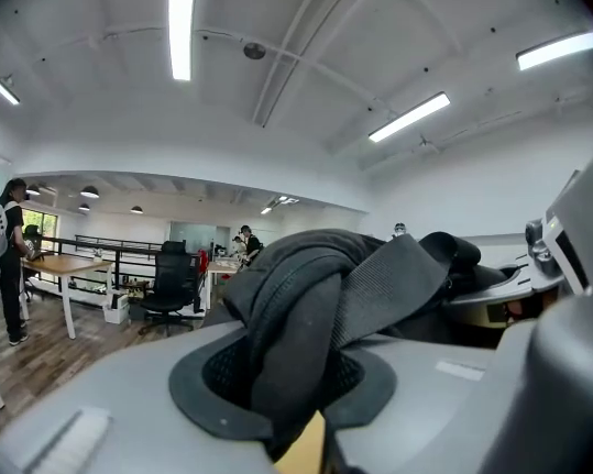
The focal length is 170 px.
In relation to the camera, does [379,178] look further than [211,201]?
No

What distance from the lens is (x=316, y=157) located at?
10.810ft

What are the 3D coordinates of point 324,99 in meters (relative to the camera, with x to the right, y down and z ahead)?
(0.473, -2.196, 2.209)

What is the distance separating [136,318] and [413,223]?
5012 millimetres

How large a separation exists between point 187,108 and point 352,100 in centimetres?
277.0

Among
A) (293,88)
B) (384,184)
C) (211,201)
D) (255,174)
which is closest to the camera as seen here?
(293,88)

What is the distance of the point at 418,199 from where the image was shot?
116.08 inches

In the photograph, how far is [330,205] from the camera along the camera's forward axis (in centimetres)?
348.6

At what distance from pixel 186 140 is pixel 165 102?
90.8 centimetres

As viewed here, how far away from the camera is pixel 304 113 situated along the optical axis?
2.550 meters

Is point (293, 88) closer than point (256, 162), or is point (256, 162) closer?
point (293, 88)

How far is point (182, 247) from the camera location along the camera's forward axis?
1.993 metres

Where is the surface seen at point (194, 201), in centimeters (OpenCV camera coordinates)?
(-340.1, -119.5, 490.2)

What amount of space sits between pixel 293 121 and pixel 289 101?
0.589 metres

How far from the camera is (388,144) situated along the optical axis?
2929 mm

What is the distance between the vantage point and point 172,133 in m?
2.032

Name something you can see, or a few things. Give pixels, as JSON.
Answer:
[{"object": "dark padded strap", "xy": [294, 322]}]

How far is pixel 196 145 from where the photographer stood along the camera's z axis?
223.5 centimetres
